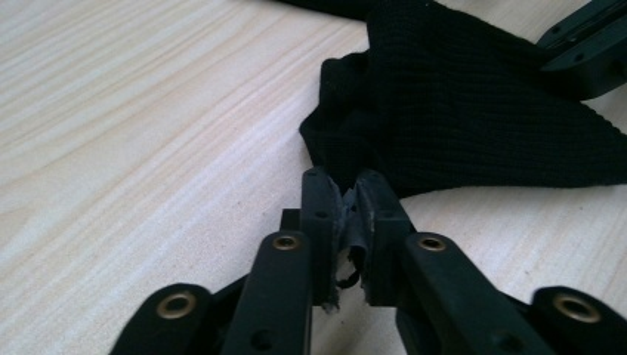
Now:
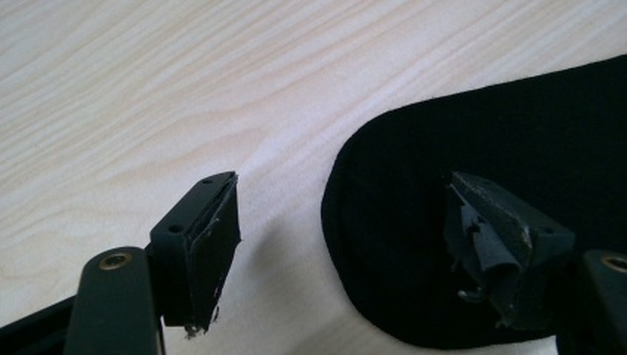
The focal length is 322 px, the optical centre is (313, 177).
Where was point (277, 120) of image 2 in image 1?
[48, 195]
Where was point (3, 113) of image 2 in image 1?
out of view
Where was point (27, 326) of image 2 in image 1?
on the gripper
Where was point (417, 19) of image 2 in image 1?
[205, 77]
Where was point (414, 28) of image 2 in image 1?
[202, 85]
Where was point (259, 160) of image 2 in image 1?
[21, 244]
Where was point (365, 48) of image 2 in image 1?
[153, 108]
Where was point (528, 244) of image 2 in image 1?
on the gripper
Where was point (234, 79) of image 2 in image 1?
out of view
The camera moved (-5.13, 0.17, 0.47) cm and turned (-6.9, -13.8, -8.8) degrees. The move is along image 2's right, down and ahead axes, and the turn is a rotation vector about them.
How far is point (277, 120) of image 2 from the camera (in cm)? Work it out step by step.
In image 1: (48, 195)
Lens distortion: small
Corrected for the turn = (48, 195) rotated by (6.9, 13.8, 8.8) degrees = (160, 127)
Disparity in x = 160 - 277 = -117 px
Pixels from centre = 160 - 313 = -153 px
Depth = (focal length · move right - pixels from centre · move ahead) / disparity = (322 · (-5.13) - (-153) · 0.47) / (-117) = (-1651.86 - (-71.91)) / (-117) = -1579.95 / (-117) = 13.5 cm
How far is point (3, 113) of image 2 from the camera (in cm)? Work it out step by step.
In image 1: out of view, so can't triangulate
Depth by eye ≈ 15.8 cm
